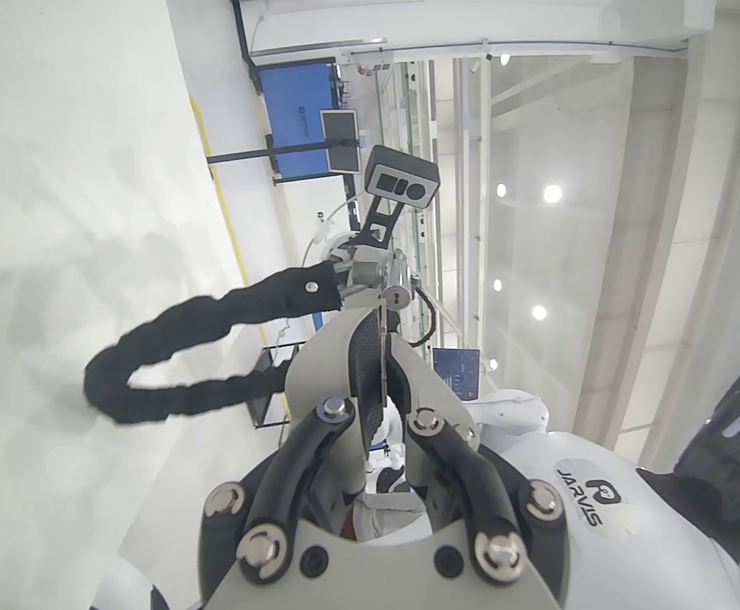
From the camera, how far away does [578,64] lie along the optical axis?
140.23 inches

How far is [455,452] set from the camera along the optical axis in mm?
76

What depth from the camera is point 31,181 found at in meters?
0.242

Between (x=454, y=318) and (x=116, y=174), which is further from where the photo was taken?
(x=454, y=318)

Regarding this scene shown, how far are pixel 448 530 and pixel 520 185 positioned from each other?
5.061 m

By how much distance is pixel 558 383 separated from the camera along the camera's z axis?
437.2 cm

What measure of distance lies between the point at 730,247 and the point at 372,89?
4.448 meters

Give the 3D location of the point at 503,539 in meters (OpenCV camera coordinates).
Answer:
(0.025, 0.044, 0.055)

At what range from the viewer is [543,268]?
4299mm

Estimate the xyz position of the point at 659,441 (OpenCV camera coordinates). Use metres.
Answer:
(3.608, 1.675, 3.596)

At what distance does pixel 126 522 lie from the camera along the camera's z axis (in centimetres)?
26.4

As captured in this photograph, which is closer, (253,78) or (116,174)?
(116,174)

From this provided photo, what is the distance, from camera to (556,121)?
388.3 cm

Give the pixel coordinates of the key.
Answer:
(382,332)

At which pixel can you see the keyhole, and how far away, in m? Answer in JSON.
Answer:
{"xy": [396, 295], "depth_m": 0.193}

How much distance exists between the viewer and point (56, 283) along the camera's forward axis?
248mm

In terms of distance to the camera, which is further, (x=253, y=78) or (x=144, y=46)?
(x=253, y=78)

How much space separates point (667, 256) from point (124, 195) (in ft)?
13.755

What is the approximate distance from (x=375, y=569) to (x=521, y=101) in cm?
530.0
